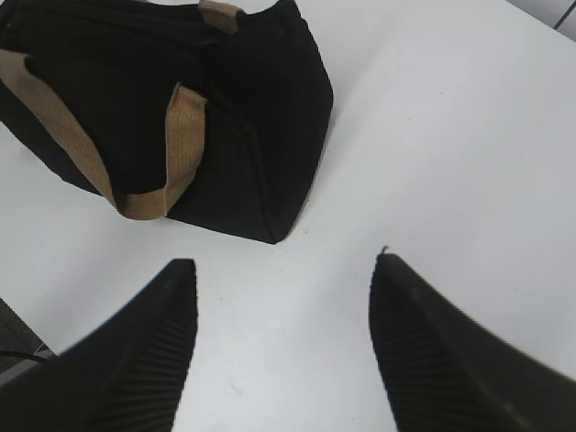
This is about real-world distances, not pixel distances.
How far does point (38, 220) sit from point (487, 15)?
1.636 feet

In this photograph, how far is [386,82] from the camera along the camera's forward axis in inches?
17.61

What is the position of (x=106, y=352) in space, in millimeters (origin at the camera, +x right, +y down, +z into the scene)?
(-30, 23, 76)

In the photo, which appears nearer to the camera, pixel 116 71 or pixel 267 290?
pixel 116 71

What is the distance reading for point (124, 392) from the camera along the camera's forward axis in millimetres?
70

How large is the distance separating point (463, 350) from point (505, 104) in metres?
0.42

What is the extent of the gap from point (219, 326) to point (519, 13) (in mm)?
424

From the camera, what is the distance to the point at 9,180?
1.550 feet

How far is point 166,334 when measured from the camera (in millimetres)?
94

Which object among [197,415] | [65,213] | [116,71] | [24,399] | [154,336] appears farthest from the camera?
[65,213]

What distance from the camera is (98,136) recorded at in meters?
0.35

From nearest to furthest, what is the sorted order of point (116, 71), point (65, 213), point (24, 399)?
1. point (24, 399)
2. point (116, 71)
3. point (65, 213)

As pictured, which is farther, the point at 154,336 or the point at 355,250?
the point at 355,250

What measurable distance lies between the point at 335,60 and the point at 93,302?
339mm

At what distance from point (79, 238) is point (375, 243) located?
0.29 m

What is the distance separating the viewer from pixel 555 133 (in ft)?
1.38

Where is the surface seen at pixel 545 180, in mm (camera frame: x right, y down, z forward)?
(234, -33, 413)

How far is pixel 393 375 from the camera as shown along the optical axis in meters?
0.10

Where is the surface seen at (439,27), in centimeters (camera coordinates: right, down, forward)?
(15.4, -19.0, 45.2)

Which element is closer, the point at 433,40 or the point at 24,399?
the point at 24,399

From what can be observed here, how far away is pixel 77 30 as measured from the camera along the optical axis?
0.29 metres

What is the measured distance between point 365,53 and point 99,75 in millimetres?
269

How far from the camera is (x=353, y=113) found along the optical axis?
44.5 cm
